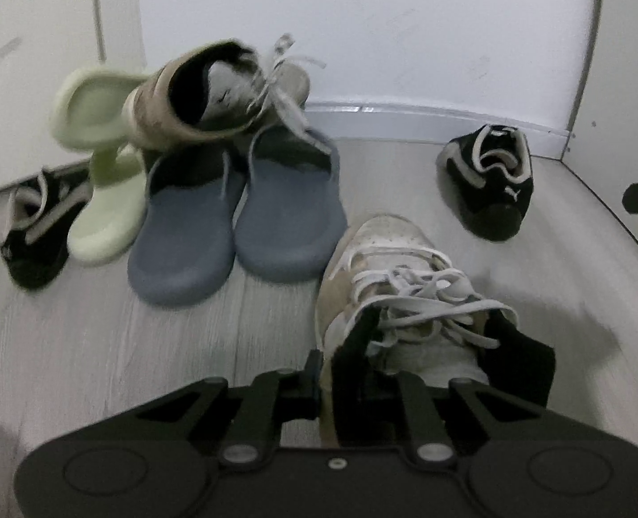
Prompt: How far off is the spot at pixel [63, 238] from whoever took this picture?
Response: Roughly 12.7 in.

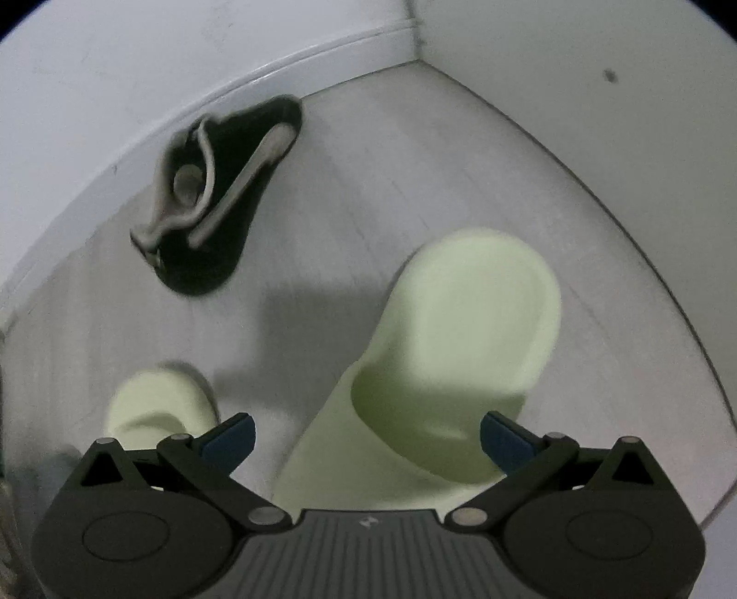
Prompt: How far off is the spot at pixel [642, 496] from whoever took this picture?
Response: Roughly 1.9 in.

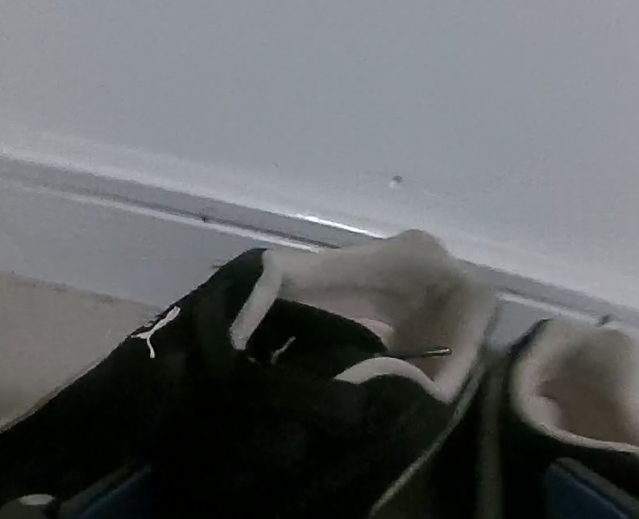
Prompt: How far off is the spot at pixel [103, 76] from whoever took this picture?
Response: Roughly 9.5 in.

